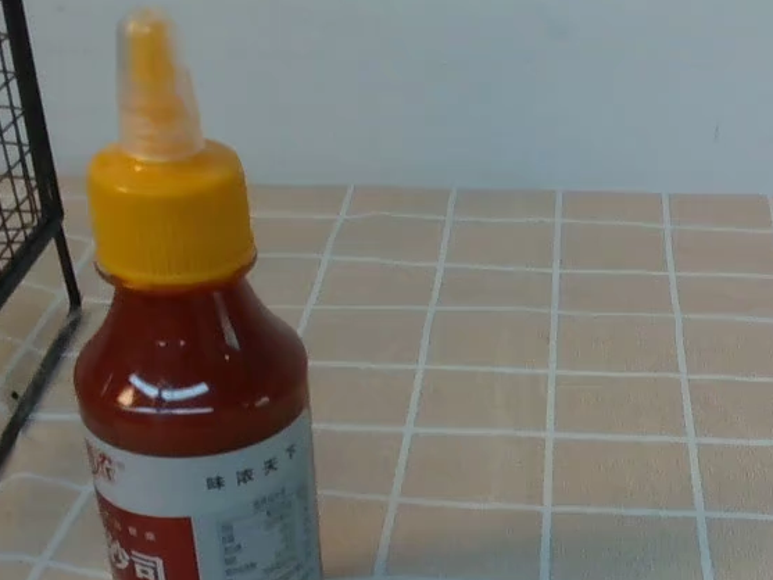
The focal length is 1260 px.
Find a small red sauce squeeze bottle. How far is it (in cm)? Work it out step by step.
Location: (192, 361)
Edges: (76, 377), (305, 360)
Apparent span = √((305 - 76)² + (377 - 360)²) = 230 px
True span ≈ 4.7 cm
Depth = focal length · true span / apparent span = 1260 · 4.7 / 230 = 25.7 cm
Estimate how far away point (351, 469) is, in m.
0.40
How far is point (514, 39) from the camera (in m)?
0.54
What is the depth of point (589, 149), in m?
0.57
